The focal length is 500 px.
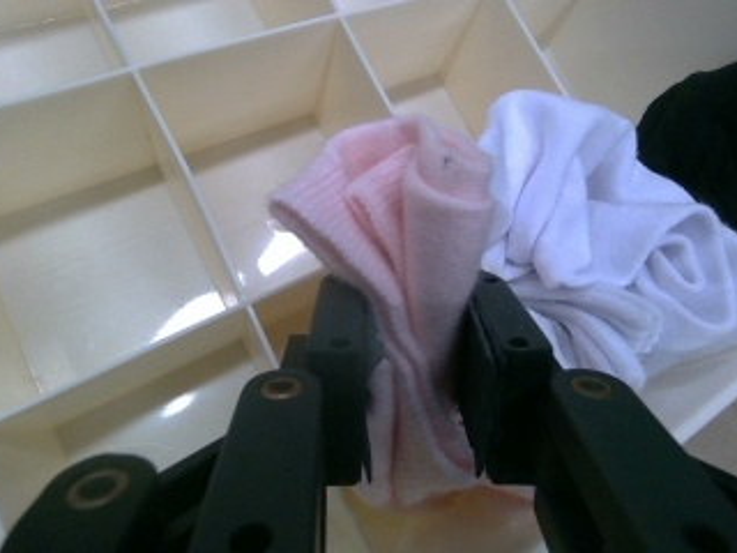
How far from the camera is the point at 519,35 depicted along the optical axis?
158mm

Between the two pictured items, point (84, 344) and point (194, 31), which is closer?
point (84, 344)

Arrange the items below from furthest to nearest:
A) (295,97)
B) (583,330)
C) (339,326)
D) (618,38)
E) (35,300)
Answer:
(618,38), (295,97), (35,300), (583,330), (339,326)

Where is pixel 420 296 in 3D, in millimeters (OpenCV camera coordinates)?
(9, 3, 88)

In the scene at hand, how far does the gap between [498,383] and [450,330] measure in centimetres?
1.7

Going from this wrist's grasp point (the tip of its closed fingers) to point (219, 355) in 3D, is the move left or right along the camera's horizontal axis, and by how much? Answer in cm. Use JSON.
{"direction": "left", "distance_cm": 5.3}

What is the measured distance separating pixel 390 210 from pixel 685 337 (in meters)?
0.080

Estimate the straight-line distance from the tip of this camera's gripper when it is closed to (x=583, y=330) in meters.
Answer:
0.044

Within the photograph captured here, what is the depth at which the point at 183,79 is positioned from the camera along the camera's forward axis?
0.424 ft

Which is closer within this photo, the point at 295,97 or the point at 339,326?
the point at 339,326

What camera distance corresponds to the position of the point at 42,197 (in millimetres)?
146

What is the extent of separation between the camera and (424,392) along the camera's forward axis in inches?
3.66

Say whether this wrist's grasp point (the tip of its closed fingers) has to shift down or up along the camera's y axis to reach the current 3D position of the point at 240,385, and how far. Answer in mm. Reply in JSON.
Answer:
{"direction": "down", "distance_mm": 26}

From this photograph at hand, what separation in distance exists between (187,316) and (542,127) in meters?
0.115

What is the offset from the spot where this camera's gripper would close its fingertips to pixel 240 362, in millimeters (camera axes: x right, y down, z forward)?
(-47, 19, 38)

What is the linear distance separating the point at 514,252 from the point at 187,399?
4.02 inches

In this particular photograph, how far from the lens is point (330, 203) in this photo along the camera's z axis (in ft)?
0.280

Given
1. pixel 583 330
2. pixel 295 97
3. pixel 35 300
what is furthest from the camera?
pixel 295 97

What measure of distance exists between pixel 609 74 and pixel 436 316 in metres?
0.162

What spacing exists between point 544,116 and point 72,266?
14.1 centimetres

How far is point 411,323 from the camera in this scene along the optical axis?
0.299ft

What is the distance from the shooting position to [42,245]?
145mm

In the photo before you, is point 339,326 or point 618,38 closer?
point 339,326

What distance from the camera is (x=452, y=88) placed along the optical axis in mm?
196

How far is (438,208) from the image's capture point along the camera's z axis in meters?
0.080

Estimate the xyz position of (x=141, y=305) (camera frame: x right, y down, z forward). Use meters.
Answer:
(-0.068, 0.009, 0.149)

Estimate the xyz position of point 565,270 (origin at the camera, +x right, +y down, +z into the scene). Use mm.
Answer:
(48, -1, 123)
